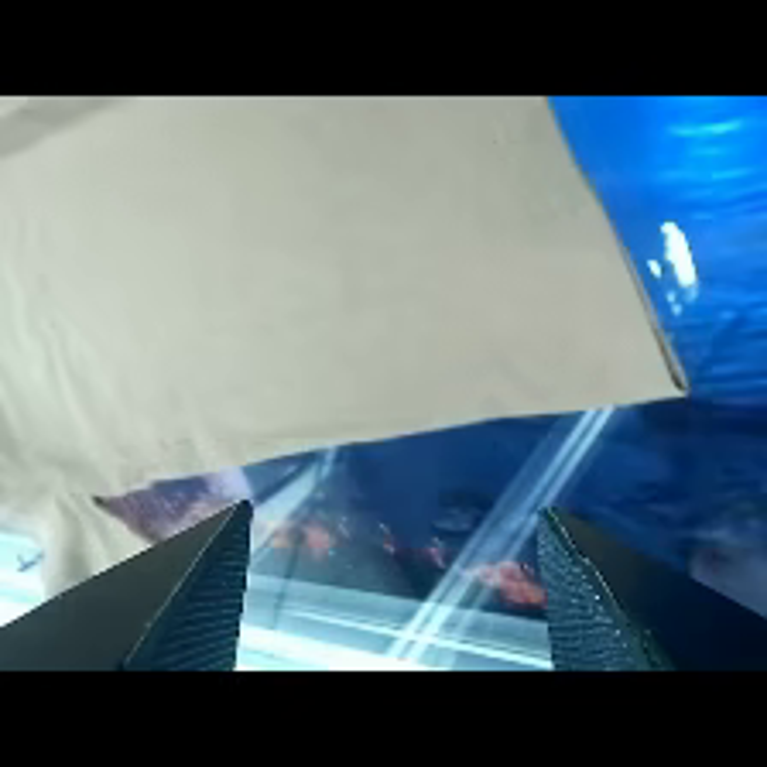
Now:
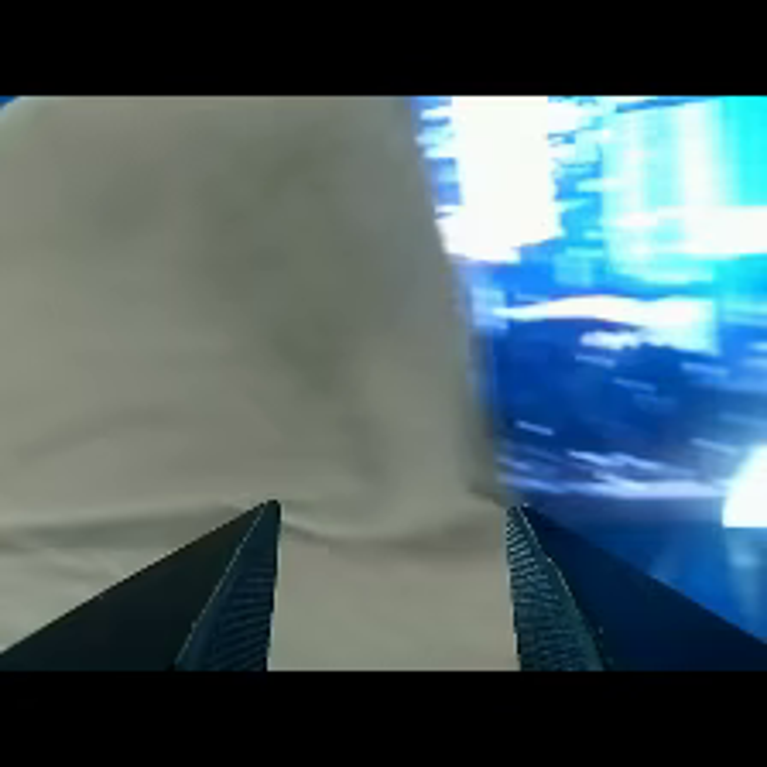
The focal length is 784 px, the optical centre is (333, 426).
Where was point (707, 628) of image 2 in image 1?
on the gripper
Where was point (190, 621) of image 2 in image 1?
on the gripper
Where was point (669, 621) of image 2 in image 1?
on the gripper
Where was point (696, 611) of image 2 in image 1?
on the gripper
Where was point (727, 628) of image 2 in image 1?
on the gripper
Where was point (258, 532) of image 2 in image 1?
on the gripper
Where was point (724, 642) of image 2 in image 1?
on the gripper
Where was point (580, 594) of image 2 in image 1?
on the gripper
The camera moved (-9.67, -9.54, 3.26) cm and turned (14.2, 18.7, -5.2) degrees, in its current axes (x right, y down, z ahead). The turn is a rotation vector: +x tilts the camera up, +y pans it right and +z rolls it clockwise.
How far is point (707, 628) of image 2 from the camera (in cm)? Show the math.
In image 1: it moves with the camera, so can't triangulate
Depth by eye ~ 11.4 cm
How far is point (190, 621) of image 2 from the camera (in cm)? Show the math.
In image 1: it moves with the camera, so can't triangulate
Depth by eye ~ 12.6 cm
